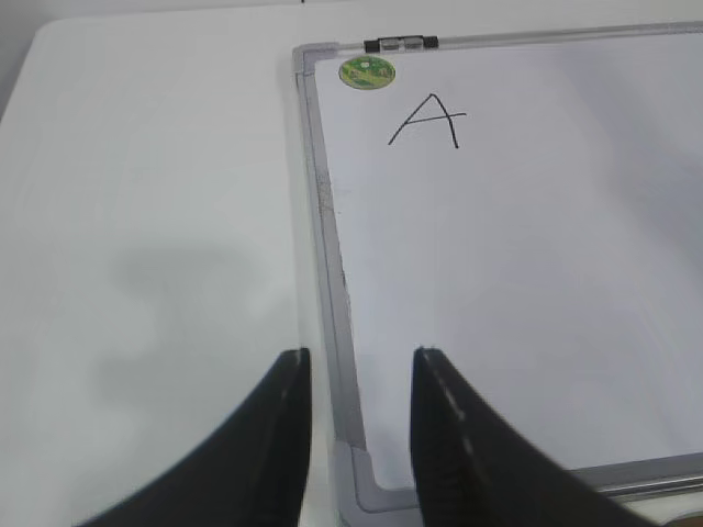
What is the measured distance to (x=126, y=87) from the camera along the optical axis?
573 millimetres

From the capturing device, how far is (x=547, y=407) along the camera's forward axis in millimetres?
359

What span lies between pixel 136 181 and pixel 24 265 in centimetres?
11.4

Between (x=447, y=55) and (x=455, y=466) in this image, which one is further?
(x=447, y=55)

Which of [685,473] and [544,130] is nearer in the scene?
[685,473]

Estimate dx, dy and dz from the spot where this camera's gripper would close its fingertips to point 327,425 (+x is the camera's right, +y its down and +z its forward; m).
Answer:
(-0.018, 0.082, 0.234)

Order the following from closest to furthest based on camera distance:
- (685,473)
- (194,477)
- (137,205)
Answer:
(194,477) < (685,473) < (137,205)

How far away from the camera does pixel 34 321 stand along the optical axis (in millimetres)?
399

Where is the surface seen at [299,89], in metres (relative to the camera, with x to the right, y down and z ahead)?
(-0.055, -0.165, 0.570)

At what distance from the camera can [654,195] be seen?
482mm

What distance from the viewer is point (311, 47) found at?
61.6 centimetres

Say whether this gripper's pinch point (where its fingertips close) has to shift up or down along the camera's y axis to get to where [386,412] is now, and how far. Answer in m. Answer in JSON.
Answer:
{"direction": "down", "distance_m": 0.074}

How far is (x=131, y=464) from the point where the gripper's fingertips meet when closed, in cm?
27.7

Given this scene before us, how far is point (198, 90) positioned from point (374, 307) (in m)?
0.323

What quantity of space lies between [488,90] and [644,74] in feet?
0.583

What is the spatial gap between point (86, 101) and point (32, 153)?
8.3 cm

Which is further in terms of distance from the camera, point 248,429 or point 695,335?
point 695,335

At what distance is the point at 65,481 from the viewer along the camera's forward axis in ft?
1.087

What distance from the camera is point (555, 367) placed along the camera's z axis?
0.378 m

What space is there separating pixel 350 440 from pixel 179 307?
0.165 metres

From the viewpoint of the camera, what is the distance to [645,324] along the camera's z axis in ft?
1.314

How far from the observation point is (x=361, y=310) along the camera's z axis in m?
0.403

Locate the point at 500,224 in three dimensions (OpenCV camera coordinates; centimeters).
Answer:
(12.6, -1.8, 45.8)

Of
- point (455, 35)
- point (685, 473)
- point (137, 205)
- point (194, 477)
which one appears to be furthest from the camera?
point (455, 35)

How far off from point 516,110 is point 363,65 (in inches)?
6.82

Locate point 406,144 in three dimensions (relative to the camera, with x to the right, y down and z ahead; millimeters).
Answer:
(53, -97, 519)

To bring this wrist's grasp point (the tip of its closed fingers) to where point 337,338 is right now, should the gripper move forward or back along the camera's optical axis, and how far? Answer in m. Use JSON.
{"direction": "forward", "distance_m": 0.266}
